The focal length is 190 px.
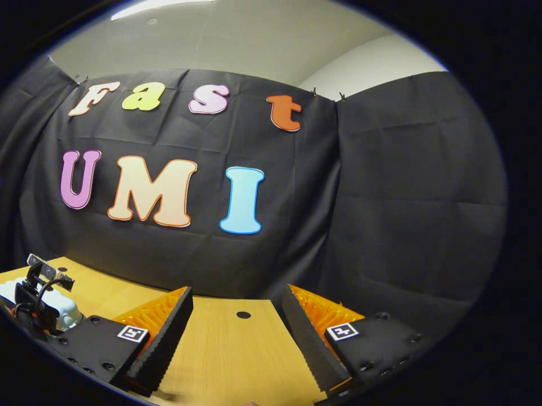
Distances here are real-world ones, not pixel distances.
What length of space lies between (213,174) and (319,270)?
741 millimetres

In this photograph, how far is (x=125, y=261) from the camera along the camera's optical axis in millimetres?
527

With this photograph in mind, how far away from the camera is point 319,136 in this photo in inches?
35.30

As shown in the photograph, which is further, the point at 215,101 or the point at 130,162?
the point at 215,101

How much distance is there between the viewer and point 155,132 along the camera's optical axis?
0.602 meters

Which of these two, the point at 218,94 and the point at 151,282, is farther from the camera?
the point at 218,94

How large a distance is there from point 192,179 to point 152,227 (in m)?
0.274

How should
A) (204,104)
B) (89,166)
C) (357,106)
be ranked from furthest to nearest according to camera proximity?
(357,106)
(204,104)
(89,166)

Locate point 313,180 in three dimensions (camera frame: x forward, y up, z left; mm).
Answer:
(839, 119, -203)

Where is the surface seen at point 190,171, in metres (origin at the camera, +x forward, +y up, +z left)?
(0.659, 0.146, 0.317)

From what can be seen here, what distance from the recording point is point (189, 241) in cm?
63.3

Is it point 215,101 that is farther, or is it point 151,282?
point 215,101

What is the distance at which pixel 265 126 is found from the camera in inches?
31.29

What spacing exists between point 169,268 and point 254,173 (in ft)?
1.897

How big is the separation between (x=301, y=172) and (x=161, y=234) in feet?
2.220

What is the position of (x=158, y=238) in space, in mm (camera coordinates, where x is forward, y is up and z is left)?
(588, -160, 433)

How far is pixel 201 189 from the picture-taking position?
2.198 feet

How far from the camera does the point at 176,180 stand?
0.634 m

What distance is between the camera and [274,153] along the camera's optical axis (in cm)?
79.4

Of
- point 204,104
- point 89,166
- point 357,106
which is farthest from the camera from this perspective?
point 357,106

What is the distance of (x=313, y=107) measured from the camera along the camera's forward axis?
0.920m

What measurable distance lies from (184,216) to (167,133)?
0.416 m

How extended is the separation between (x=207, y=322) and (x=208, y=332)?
6.0 centimetres
